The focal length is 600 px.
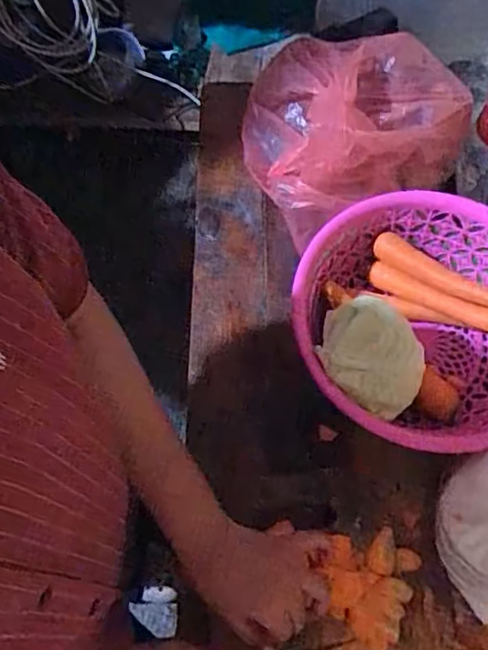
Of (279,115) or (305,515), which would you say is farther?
(279,115)

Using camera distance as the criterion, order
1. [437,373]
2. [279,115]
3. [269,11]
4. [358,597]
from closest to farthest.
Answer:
[358,597] < [437,373] < [279,115] < [269,11]

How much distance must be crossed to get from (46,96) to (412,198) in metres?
1.38

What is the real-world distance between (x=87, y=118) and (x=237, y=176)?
1123mm

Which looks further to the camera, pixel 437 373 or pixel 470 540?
pixel 437 373

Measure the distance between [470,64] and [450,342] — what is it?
39.7cm

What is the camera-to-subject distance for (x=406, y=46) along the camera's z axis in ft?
2.42

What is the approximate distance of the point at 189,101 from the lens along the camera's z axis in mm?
1612

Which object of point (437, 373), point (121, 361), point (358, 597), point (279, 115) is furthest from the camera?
point (279, 115)

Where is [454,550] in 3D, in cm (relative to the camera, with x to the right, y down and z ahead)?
(17.7, 19.0, 51.6)

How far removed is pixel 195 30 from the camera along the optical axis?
1616mm

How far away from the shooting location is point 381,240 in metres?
0.65

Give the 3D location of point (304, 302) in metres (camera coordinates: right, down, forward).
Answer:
(0.060, -0.023, 0.592)

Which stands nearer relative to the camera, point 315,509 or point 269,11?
point 315,509

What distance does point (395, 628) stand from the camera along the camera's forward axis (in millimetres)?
551

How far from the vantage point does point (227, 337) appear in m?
0.68

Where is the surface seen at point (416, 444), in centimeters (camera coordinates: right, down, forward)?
(15.1, 10.4, 53.0)

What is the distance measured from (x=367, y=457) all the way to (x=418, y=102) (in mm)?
414

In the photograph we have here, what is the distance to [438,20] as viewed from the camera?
3.475 ft

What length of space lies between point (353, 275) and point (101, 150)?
1.29 metres

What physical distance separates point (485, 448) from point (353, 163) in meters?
0.30

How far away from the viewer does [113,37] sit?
1.53 metres

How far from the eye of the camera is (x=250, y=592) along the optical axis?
49.6 centimetres
